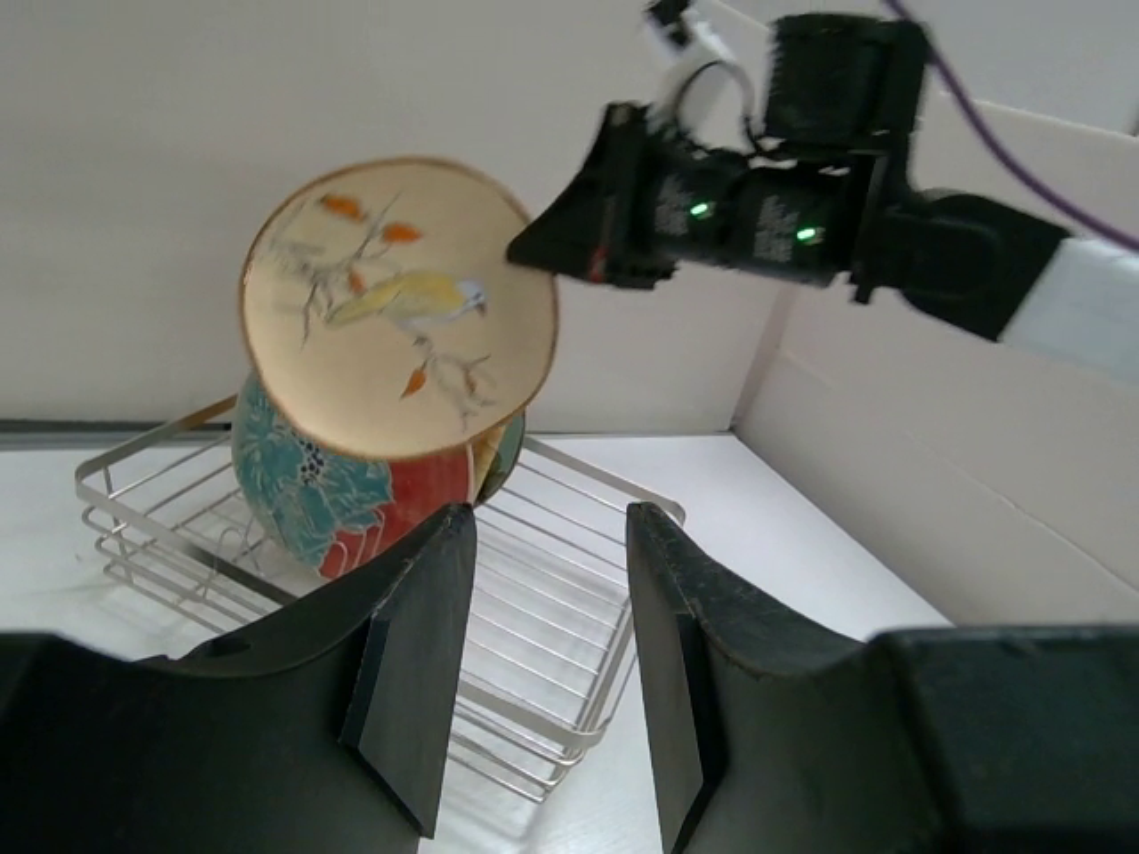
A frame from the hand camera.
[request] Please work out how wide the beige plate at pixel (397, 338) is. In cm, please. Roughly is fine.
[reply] about 17cm
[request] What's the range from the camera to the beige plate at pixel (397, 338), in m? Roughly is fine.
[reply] about 0.44m
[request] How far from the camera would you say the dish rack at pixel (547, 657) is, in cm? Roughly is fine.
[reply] about 59cm
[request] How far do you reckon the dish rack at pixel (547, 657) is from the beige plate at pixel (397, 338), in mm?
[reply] about 307mm
